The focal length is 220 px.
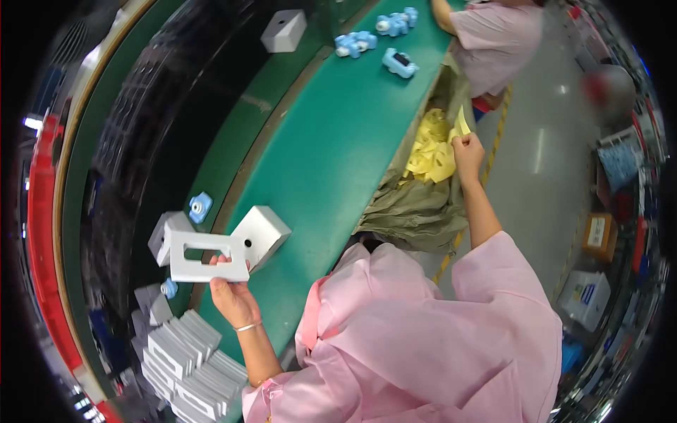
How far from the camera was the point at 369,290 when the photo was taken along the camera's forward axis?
351 mm

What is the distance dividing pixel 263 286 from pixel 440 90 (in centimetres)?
99.0

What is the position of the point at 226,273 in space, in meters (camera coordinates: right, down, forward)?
(-0.189, 0.098, 0.305)

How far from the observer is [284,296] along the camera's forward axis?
1.771 ft

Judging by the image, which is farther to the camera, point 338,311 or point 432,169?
point 432,169

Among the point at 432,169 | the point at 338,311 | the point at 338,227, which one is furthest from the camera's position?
the point at 432,169

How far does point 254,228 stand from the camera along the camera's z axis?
441 millimetres

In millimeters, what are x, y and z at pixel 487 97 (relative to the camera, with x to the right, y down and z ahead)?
(693, -554, 761)

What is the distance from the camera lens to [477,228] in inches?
14.46

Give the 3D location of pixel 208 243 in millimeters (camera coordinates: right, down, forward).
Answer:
(-237, 55, 326)

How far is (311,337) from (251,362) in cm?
12.7

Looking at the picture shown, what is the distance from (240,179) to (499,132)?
166.4 centimetres

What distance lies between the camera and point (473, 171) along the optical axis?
1.248 feet

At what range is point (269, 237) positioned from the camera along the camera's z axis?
1.441 feet

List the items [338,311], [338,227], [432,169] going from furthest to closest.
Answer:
[432,169] > [338,227] > [338,311]

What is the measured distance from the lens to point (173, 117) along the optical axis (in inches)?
21.84

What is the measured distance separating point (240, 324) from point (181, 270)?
131mm

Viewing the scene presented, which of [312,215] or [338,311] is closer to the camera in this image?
[338,311]

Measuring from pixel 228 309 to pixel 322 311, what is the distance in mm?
163

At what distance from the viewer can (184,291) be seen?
1.795 ft

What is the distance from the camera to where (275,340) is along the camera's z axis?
21.33 inches

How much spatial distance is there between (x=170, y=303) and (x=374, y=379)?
0.77 m
